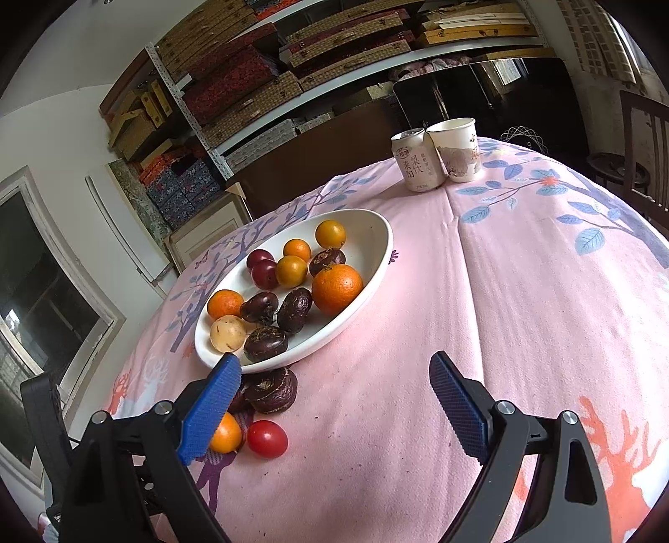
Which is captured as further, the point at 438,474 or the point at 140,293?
the point at 140,293

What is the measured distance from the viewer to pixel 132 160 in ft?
3.65

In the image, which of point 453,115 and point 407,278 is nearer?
point 407,278

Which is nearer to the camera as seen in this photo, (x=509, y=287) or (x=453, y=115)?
(x=509, y=287)

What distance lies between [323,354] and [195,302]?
1.151 feet

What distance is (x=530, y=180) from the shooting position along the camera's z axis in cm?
22.7

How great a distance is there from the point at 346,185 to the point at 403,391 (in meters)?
0.46

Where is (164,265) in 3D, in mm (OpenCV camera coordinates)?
(-1081, -124, 1360)

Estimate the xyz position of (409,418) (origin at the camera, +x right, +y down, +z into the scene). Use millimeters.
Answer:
(44, 81, 136)

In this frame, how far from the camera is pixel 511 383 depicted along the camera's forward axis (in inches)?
4.58

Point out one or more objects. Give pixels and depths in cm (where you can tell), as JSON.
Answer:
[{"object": "paper cup", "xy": [458, 148], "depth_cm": 27.8}, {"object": "small orange fruit", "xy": [225, 432], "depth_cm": 15.5}, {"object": "red cherry tomato", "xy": [266, 437], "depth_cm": 14.4}, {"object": "white plate", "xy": [376, 258]}, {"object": "drink can", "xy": [416, 163], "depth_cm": 32.0}]

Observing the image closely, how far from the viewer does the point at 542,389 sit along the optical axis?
0.10 metres

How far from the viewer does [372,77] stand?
923 millimetres

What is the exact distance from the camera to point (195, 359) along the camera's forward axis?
295mm

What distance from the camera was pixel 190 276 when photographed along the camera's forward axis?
1.975 feet

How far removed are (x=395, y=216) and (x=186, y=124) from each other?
5.365ft

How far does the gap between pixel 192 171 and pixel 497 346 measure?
157.2cm

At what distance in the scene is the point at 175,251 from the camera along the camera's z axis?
1342 mm
